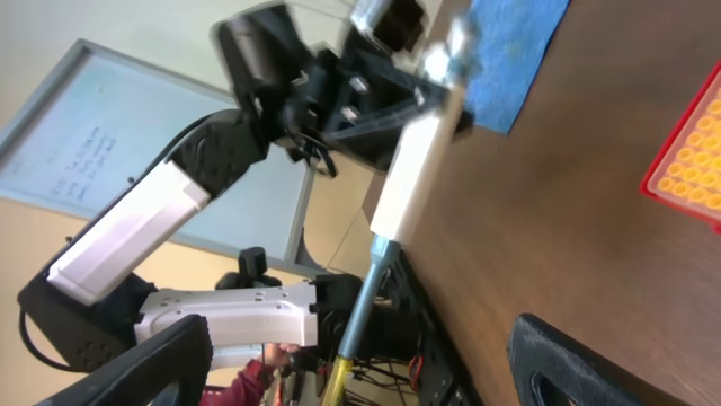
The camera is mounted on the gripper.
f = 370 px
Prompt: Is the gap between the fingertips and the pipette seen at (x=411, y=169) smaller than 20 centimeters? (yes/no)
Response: yes

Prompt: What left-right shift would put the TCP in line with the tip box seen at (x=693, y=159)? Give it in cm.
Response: 18 centimeters to the right, approximately.

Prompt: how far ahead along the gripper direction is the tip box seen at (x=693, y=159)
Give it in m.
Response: 0.12 meters forward.

